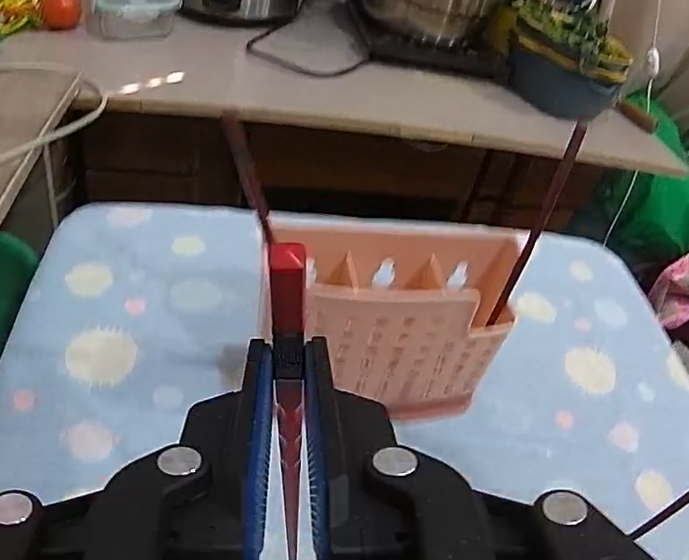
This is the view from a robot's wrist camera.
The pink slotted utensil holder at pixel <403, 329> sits 35.9 cm from the camera.
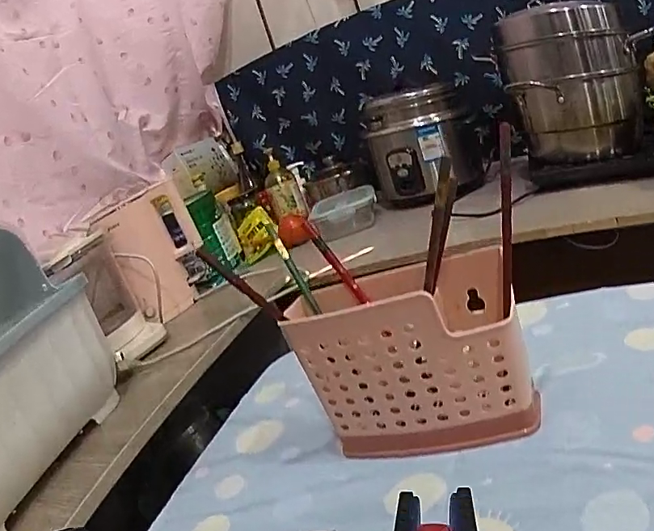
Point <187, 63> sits 130.3 cm from the camera.
